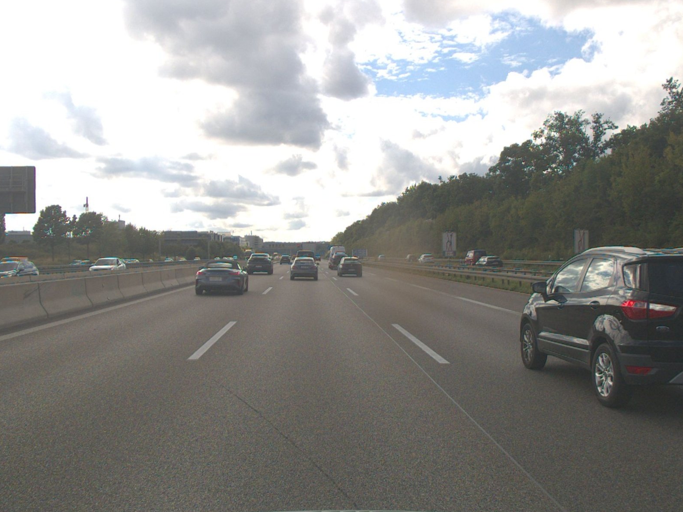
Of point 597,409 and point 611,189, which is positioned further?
point 611,189

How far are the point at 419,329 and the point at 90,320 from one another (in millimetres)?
7729

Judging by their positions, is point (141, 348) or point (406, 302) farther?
point (406, 302)

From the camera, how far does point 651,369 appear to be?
6.65 metres

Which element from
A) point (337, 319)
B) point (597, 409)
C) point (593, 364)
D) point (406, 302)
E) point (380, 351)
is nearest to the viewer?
point (597, 409)

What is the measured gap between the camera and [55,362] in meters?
9.94

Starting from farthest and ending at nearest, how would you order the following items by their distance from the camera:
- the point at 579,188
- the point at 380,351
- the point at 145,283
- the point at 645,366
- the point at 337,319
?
the point at 579,188 > the point at 145,283 > the point at 337,319 > the point at 380,351 > the point at 645,366

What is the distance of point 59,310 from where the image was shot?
17.3 m

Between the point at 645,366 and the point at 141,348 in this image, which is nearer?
the point at 645,366

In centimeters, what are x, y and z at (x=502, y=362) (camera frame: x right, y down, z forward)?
(239, 150, 1044)

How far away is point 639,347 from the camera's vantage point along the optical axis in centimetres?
693

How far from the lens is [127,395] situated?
7586 millimetres

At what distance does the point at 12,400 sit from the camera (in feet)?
23.6

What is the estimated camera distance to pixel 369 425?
6.40m

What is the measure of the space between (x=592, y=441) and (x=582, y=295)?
2738 mm

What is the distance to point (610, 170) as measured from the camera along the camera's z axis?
69.6 meters

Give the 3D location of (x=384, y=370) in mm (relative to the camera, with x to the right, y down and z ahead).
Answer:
(593, 1489, 9598)

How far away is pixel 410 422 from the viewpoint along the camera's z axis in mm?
6615

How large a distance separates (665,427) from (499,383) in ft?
8.48

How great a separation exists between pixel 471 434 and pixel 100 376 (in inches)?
192

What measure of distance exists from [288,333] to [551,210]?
217 ft

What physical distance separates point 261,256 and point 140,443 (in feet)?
161

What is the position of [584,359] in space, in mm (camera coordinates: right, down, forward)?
(2838, 1157, 8259)
